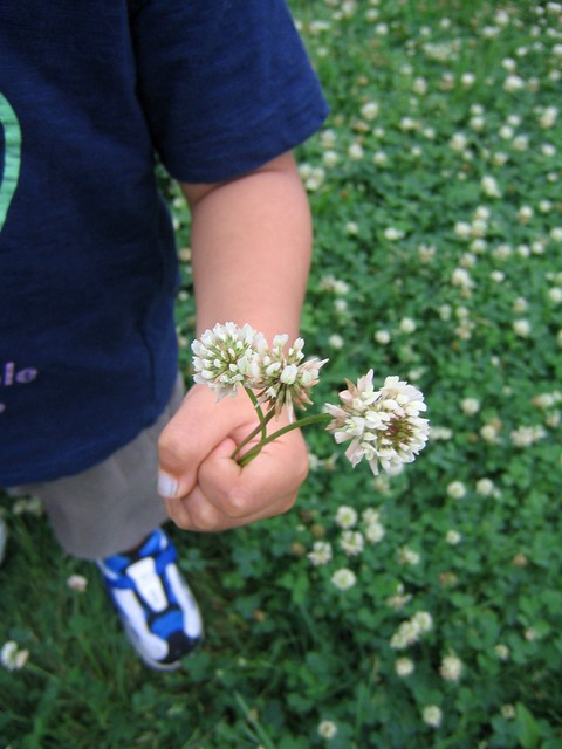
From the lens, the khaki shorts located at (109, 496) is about 81.3 centimeters away.
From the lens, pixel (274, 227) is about 66.1 centimeters away.
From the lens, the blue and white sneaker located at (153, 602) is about 85.6 centimeters away.
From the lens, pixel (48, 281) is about 65.2 centimeters away.
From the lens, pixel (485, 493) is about 93.2 centimeters away.
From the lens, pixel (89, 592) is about 88.4 centimeters away.
